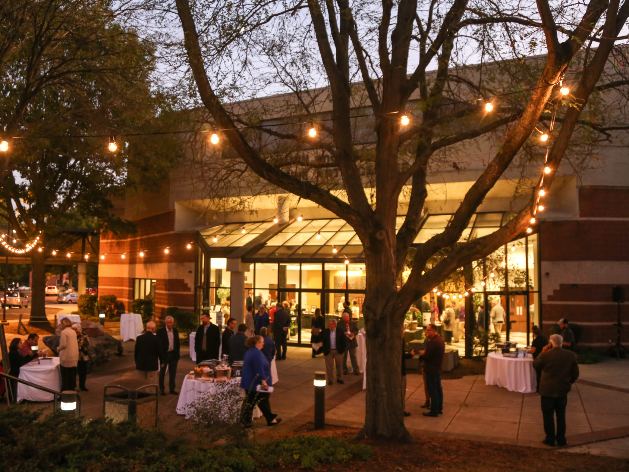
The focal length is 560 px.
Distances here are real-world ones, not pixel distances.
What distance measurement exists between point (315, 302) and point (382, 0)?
12.2 m

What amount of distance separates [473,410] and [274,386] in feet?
14.5

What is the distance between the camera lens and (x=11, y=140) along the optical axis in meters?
12.5

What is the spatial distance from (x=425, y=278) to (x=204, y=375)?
432 centimetres

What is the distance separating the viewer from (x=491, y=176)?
7.56m

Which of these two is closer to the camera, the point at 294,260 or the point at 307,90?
the point at 307,90

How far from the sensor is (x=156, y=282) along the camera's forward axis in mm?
27067

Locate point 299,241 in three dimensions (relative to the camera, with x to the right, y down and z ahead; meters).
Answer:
(-0.54, 0.19, 19.96)

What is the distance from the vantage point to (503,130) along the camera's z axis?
12194mm

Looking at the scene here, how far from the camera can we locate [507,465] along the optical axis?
23.3 feet

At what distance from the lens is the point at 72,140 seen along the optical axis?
1739cm

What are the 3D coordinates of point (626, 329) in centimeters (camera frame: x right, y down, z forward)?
(927, 277, 1696)

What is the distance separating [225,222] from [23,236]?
8779mm

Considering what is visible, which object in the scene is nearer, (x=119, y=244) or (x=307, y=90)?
(x=307, y=90)

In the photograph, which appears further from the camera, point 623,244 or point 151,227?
point 151,227

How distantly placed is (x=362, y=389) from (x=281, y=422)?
314cm

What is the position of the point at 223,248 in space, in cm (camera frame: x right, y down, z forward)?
(-342, 48, 2098)

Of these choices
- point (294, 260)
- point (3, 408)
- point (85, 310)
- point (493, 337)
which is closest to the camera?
point (3, 408)

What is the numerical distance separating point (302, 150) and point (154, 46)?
514 centimetres

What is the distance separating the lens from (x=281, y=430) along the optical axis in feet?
29.9

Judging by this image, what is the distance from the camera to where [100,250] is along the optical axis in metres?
34.2

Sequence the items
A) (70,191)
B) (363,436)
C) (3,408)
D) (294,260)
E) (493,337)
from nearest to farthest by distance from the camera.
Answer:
(363,436)
(3,408)
(493,337)
(294,260)
(70,191)

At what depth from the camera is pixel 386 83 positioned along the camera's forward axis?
852 cm
